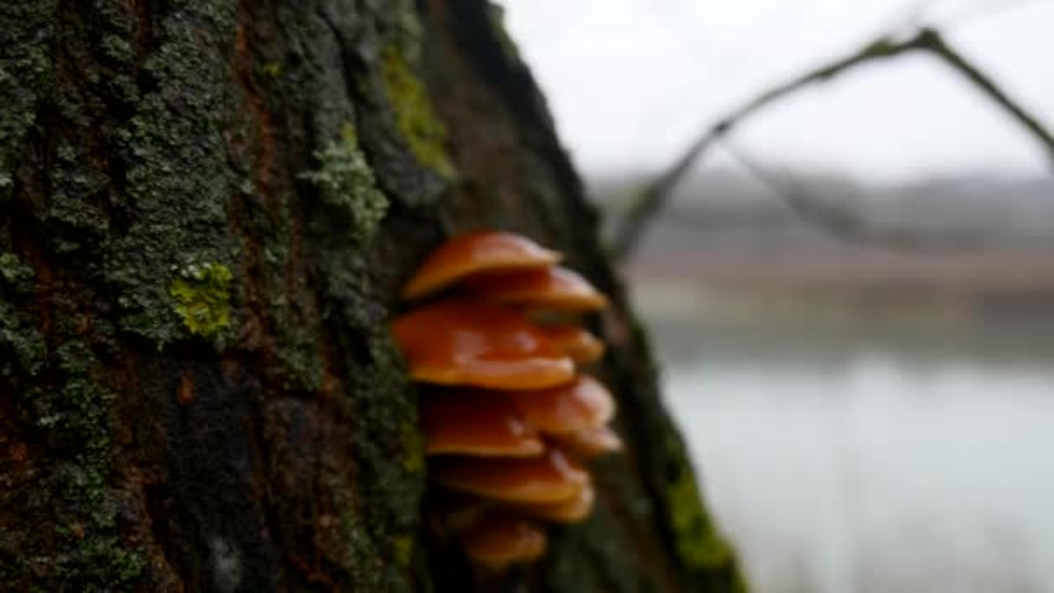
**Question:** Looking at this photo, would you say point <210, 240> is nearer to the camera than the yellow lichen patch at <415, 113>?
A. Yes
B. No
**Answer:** A

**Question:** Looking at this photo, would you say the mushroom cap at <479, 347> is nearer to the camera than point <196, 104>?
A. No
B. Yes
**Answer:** A

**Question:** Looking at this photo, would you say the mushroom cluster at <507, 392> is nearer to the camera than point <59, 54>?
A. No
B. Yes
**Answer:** A

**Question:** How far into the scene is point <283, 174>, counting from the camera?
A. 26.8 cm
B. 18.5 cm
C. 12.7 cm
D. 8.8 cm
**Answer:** A

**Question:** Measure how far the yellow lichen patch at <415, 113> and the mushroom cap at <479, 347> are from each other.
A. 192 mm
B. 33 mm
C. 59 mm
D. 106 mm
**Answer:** C

